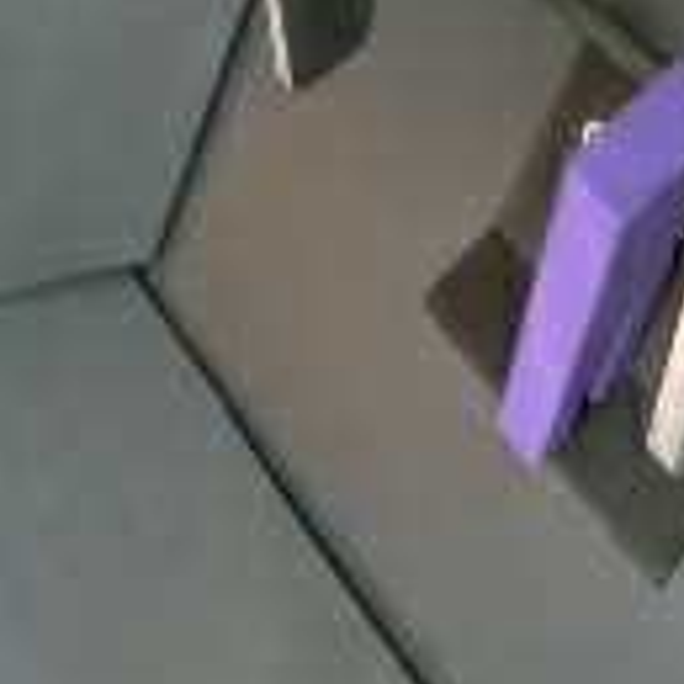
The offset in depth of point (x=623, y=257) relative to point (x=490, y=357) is -9.1 cm.
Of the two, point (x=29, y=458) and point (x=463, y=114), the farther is point (x=29, y=458).
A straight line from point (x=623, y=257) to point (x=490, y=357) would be 9.5 cm long.
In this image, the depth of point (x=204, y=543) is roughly 40.9 cm.
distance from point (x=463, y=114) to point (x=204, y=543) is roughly 19.7 cm
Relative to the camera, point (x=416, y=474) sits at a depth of 37.2 cm.
